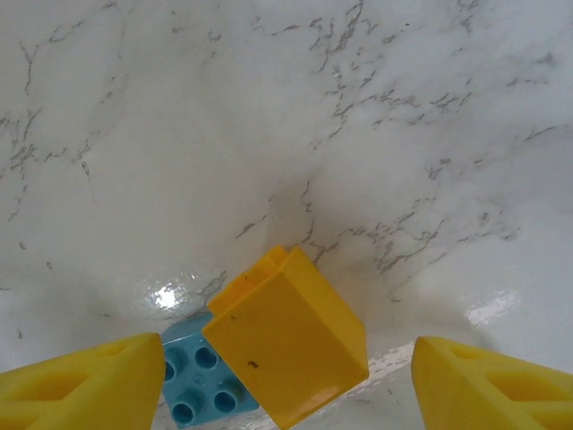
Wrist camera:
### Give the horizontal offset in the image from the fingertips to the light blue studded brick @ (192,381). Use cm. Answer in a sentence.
Compared with the fingertips, the light blue studded brick @ (192,381) sits off to the side by 3.1 cm to the left.

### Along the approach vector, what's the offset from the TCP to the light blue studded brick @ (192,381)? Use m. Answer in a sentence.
Measured along the approach axis, the fingertips are short of the light blue studded brick @ (192,381) by 0.013 m.

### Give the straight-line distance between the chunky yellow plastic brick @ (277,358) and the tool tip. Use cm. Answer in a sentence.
The gap from the gripper tips to the chunky yellow plastic brick @ (277,358) is around 0.6 cm.

